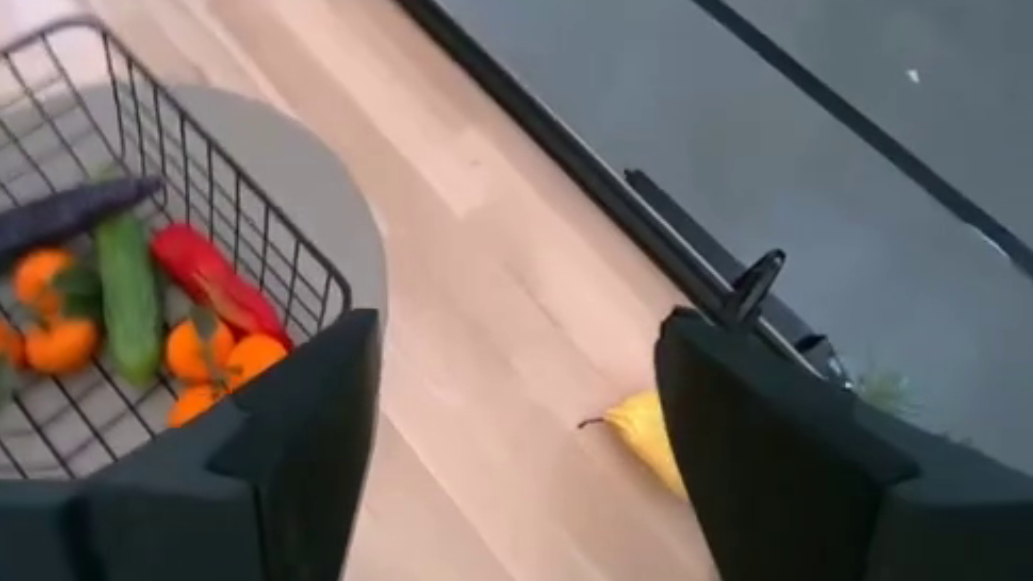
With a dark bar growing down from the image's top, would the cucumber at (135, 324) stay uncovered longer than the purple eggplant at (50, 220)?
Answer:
Yes
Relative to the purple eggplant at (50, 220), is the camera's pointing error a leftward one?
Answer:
No
